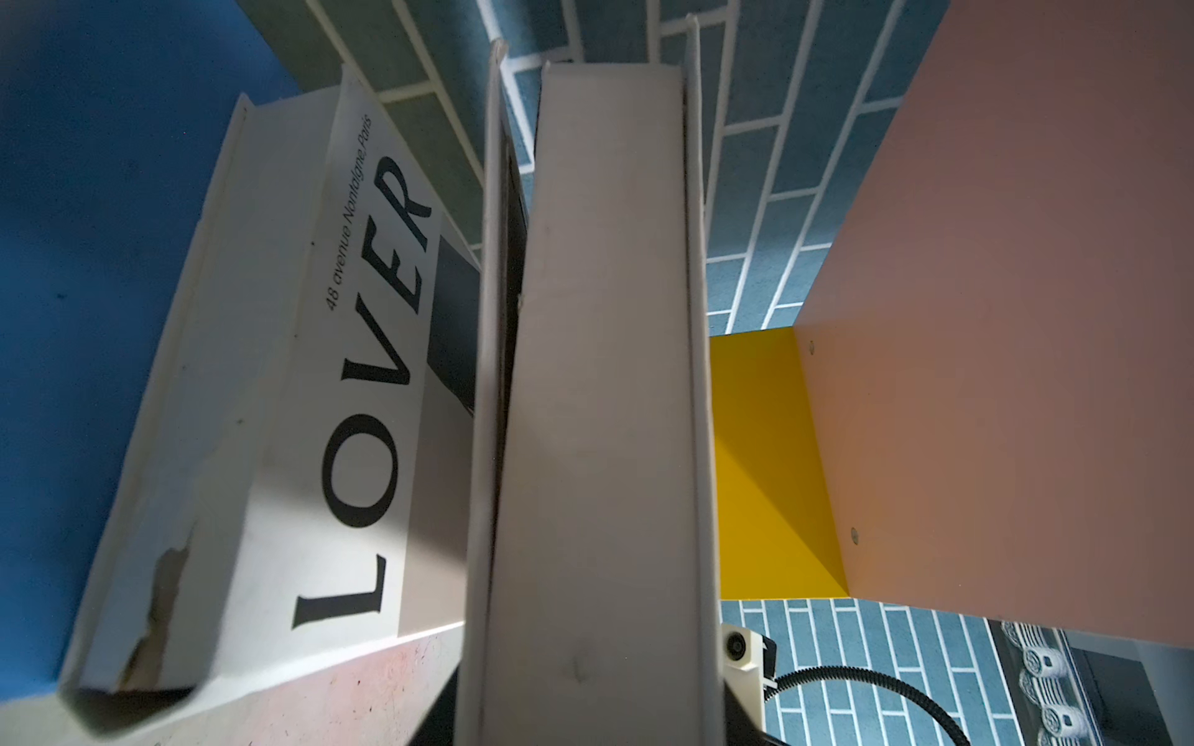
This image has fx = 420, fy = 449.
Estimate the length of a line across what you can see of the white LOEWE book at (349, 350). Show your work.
Physical size ≈ 17.5 cm
Opposite edges: (248, 692), (409, 150)
Size in pixels = √((409 − 248)² + (692 − 150)²) = 565 px
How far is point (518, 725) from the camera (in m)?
0.063
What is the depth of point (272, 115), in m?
0.143
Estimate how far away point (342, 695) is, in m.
0.351
